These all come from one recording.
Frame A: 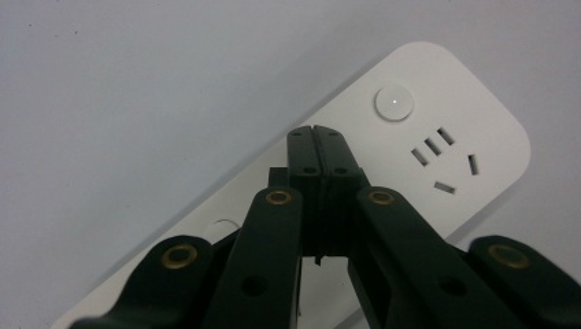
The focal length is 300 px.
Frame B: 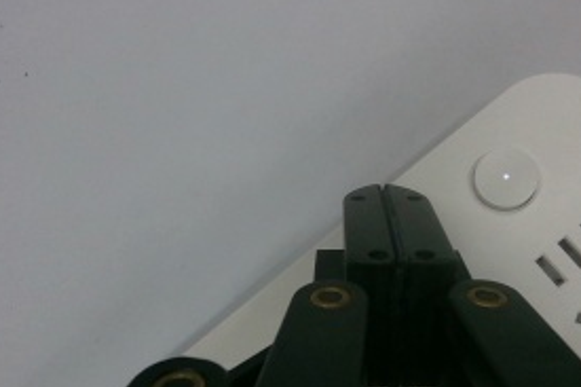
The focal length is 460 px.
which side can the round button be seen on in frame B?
right
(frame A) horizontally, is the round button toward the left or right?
right
